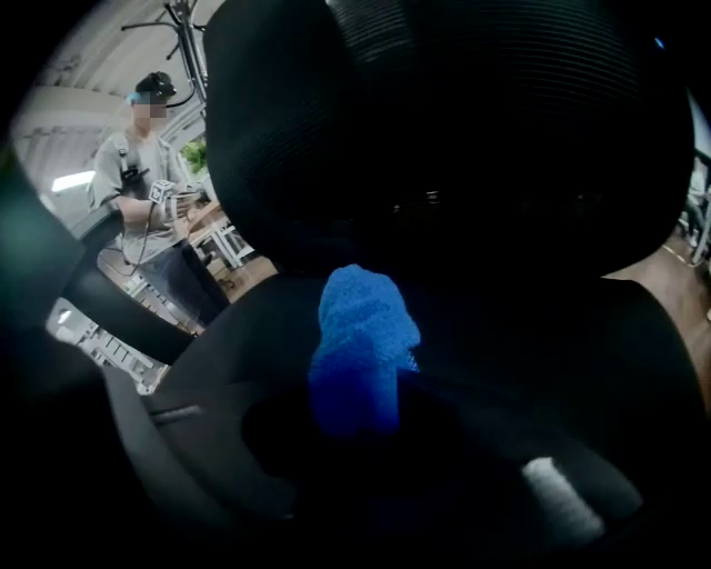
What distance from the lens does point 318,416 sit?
0.234 feet

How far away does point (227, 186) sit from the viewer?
0.139 meters

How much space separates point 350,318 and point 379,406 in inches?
1.75

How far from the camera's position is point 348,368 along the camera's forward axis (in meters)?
0.072

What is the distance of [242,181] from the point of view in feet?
0.433

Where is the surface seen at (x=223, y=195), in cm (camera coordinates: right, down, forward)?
(-15.1, -10.0, 14.8)

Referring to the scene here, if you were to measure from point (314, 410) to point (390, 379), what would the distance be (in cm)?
4.2

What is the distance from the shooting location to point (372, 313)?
0.274 feet

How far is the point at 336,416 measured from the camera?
0.070m

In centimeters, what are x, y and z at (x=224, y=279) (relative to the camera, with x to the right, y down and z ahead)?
(-191.3, -5.4, 205.7)

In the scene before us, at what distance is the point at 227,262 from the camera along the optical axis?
2.277 metres

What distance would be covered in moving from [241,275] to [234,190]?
2353 millimetres

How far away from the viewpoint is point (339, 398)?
0.233 feet

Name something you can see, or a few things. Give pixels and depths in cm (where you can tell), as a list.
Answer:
- blue cloth (361, 340): 7.4 cm
- backrest (444, 121)
